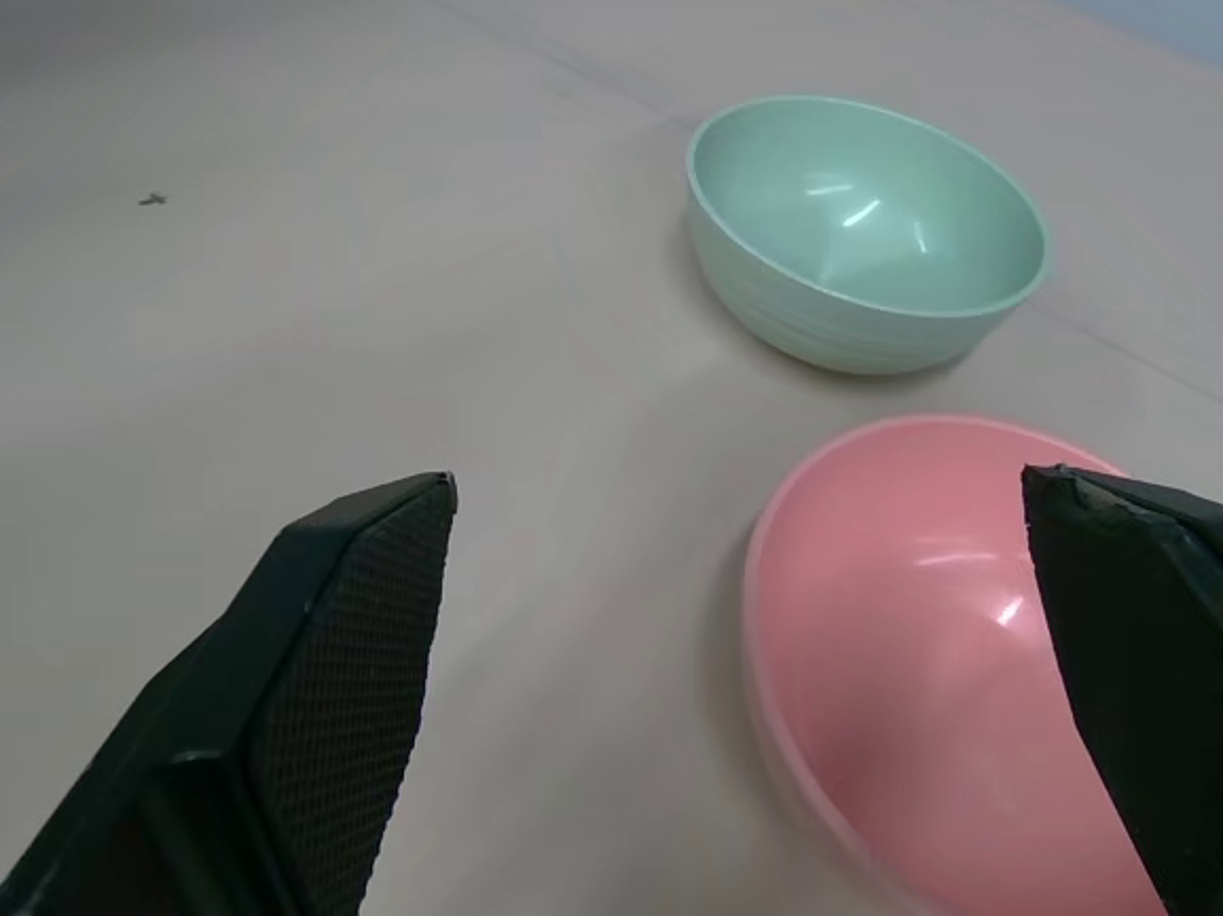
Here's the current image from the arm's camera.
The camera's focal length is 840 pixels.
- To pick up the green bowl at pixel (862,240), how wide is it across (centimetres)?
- 12.9 cm
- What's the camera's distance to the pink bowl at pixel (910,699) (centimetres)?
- 21.9 cm from the camera.
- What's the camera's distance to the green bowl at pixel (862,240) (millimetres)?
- It's about 344 mm away.
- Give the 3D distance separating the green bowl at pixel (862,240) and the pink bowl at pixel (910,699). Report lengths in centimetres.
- Approximately 19.3 cm.
